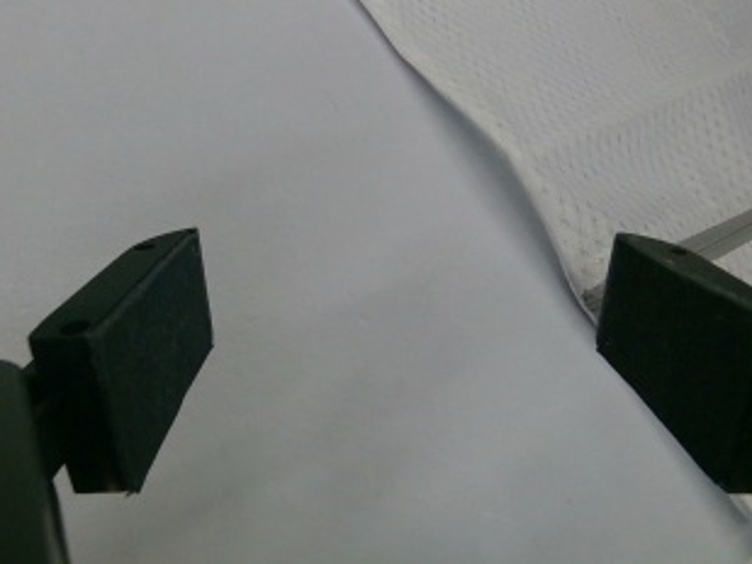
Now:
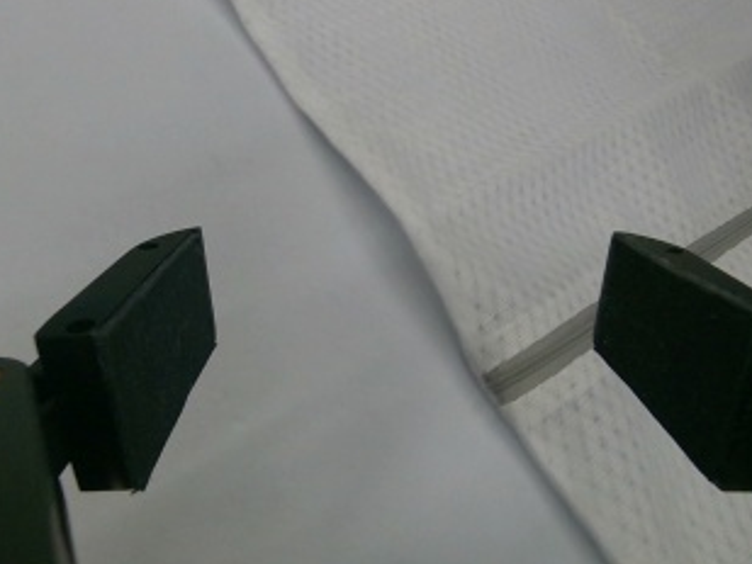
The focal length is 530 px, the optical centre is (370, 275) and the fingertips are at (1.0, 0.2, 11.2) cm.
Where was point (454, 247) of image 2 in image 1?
[554, 180]
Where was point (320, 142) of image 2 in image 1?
[423, 89]
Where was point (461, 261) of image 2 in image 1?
[560, 194]
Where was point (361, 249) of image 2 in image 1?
[461, 182]
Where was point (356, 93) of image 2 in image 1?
[453, 52]
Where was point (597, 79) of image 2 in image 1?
[672, 53]
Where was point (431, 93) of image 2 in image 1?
[522, 55]
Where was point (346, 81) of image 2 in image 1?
[444, 41]
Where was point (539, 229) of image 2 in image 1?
[627, 175]
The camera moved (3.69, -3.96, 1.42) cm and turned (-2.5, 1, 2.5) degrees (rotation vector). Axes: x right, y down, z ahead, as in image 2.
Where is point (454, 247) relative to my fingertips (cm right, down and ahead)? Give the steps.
Same point in image 1: (554, 180)
Lens distortion: small
Without the rotation = (554, 180) rotated by (2.5, -1, -2.5) degrees = (540, 149)
Parallax in y = 149 - 247 = -98 px
Pixels from centre = 149 - 275 = -126 px
Depth = (focal length * move down - pixels from centre * move ahead) / parallax = (530 * (-3.96) - (-126) * 1.42) / (-98) = (-2098.8 - (-178.92)) / (-98) = -1919.88 / (-98) = 19.6 cm
Right of the camera = (x - centre x) * depth / focal length = (454 - 370) * 19.6 / 530 = 3.1 cm
Down from the camera = (y - centre y) * depth / focal length = (247 - 275) * 19.6 / 530 = -1.0 cm
From the fingertips = (right, down, depth) - fingertips = (3.1, -1.0, 19.6) - (1.0, 0.2, 11.2) = (2.1, -1.2, 8.4) cm
Would the fingertips close on that exact spot? no
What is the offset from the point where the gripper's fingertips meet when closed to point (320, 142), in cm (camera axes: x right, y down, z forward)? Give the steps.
Same point in image 1: (423, 89)
Lens distortion: small
Without the rotation = (423, 89) rotated by (2.5, -1, -2.5) degrees = (406, 61)
Parallax in x = 406 - 320 = 86 px
Pixels from centre = 406 - 370 = 36 px
Depth = (focal length * move right - pixels from centre * move ahead) / parallax = (530 * 3.69 - 36 * 1.42) / 86 = (1955.7 - 51.12) / 86 = 1904.58 / 86 = 22.1 cm
Right of the camera = (x - centre x) * depth / focal length = (320 - 370) * 22.1 / 530 = -2.1 cm
Down from the camera = (y - centre y) * depth / focal length = (142 - 275) * 22.1 / 530 = -5.5 cm
From the fingertips = (right, down, depth) - fingertips = (-2.1, -5.5, 22.1) - (1.0, 0.2, 11.2) = (-3.1, -5.7, 10.9) cm
Would the fingertips close on that exact spot? no
